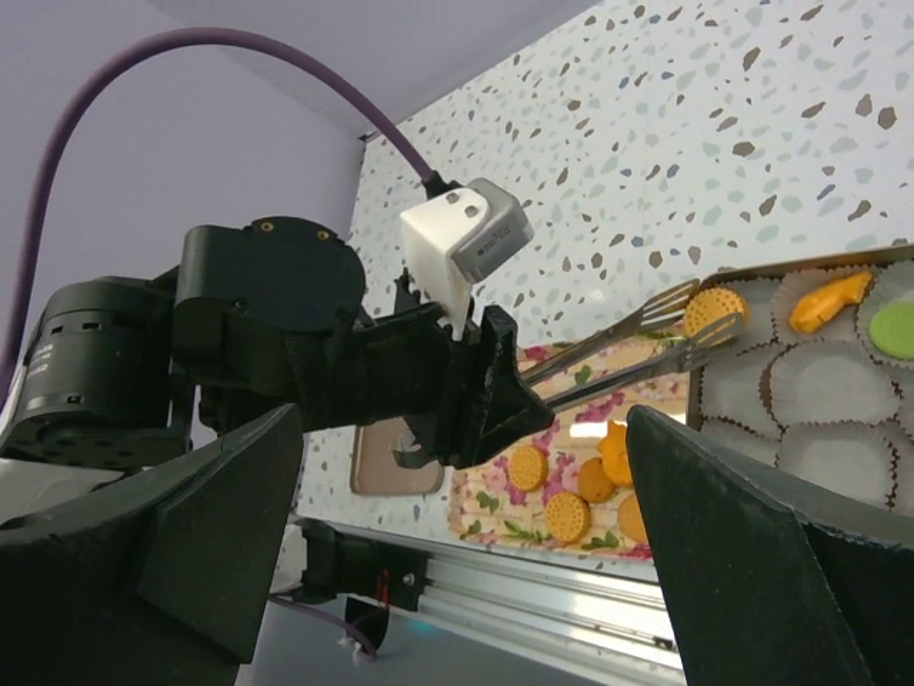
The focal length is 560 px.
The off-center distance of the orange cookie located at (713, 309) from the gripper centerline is 20.6 centimetres right.
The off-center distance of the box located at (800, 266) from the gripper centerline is 25.8 centimetres right.
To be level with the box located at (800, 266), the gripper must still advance 24.4 centimetres.
